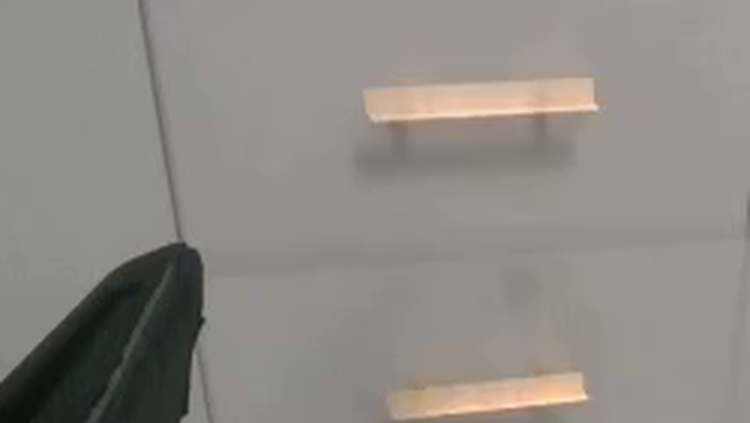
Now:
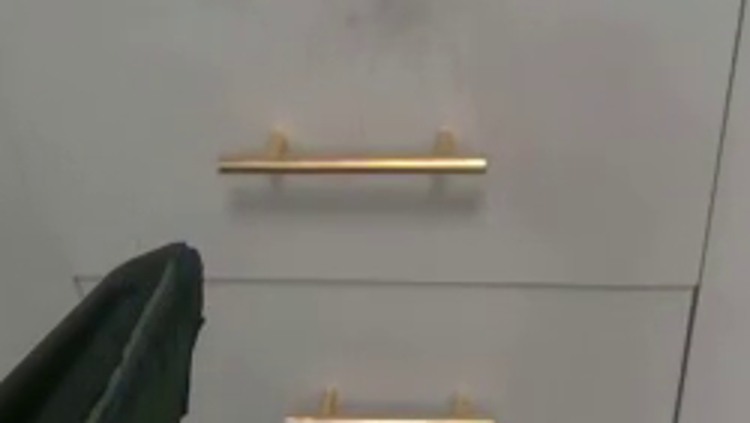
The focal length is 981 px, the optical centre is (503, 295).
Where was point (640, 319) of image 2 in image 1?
out of view
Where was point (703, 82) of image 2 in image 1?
[723, 319]
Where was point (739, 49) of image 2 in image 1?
[745, 295]
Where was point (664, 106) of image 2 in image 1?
[698, 338]
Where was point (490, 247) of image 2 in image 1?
out of view
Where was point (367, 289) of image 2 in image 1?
out of view
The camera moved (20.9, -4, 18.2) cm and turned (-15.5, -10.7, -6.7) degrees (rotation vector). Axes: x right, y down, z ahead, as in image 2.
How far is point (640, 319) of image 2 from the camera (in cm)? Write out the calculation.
In image 1: out of view, so can't triangulate
Depth by eye ≈ 62.8 cm
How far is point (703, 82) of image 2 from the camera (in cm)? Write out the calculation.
In image 1: (723, 319)
Lens distortion: small
Without the rotation = (723, 319) rotated by (15.5, 10.7, 6.7) degrees = (948, 81)
Shift in x = 948 - 703 = 245 px
Pixels from centre = 948 - 503 = 445 px
Depth = (focal length · move right - pixels from centre · move ahead) / shift = (981 · 20.9 - 445 · 18.2) / 245 = (20502.9 - 8099) / 245 = 12403.9 / 245 = 50.6 cm
